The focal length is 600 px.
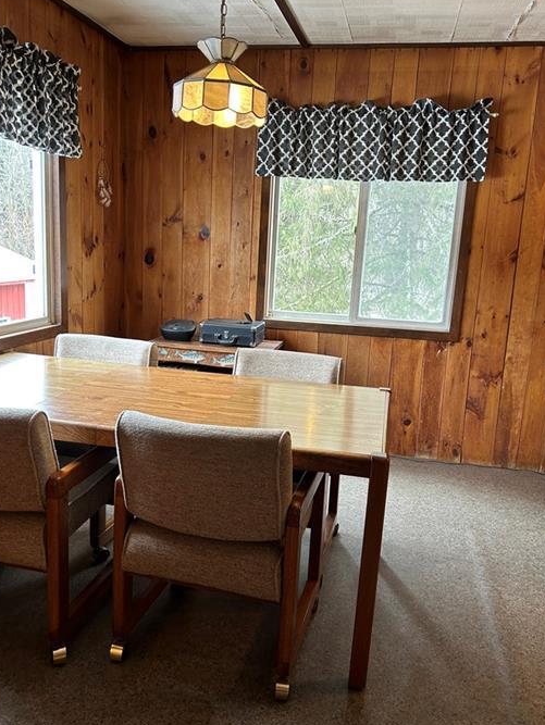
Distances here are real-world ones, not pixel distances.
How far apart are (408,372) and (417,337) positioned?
0.75ft

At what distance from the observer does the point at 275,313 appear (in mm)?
3962

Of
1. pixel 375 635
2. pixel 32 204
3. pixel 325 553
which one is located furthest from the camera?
pixel 32 204

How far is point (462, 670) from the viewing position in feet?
6.57

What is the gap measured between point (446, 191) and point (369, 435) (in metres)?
2.24

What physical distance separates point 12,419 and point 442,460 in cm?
289

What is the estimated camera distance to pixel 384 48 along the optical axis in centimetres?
348

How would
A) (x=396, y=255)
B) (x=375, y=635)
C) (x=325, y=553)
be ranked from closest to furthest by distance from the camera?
(x=375, y=635)
(x=325, y=553)
(x=396, y=255)

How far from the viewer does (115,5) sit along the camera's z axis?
3.04m

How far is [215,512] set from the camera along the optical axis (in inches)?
65.5

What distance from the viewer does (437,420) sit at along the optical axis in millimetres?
3831

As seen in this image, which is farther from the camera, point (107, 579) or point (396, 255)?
point (396, 255)

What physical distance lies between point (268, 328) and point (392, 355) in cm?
81

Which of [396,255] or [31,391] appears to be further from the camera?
[396,255]

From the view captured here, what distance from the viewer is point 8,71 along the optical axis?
2608 millimetres

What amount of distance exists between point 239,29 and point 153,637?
3068 millimetres

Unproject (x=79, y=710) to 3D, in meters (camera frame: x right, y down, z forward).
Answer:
(-0.55, 0.99, 1.73)

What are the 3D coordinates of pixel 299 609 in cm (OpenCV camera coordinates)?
(9, 85, 208)

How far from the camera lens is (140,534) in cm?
181

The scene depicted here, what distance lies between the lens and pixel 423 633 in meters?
2.18

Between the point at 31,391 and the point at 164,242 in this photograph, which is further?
the point at 164,242

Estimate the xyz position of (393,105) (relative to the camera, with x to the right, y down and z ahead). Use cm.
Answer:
(71, -151, 354)

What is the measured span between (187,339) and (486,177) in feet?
6.60
